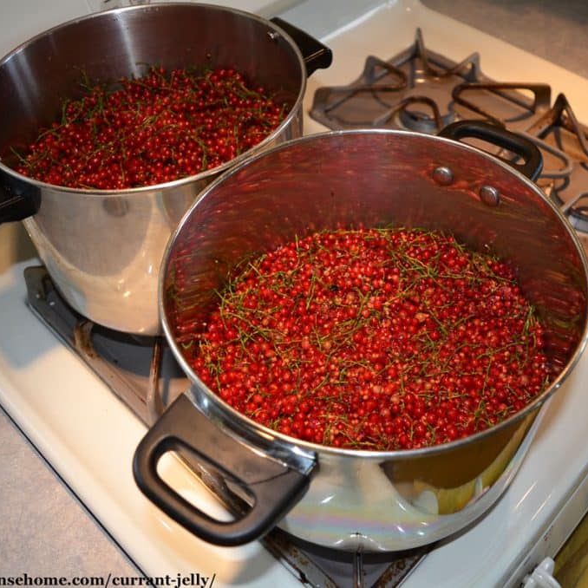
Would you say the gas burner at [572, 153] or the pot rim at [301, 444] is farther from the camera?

That would be the gas burner.

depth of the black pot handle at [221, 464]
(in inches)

21.9 inches, roughly.

